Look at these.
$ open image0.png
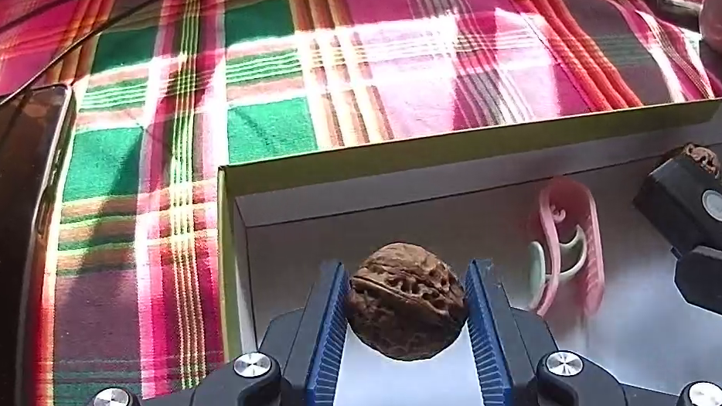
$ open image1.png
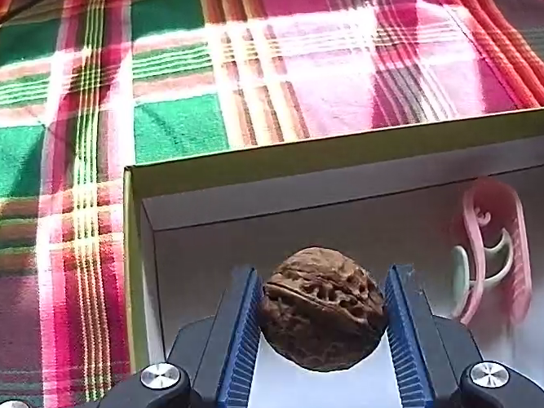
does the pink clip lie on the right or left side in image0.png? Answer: right
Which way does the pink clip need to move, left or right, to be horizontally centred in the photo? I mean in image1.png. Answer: left
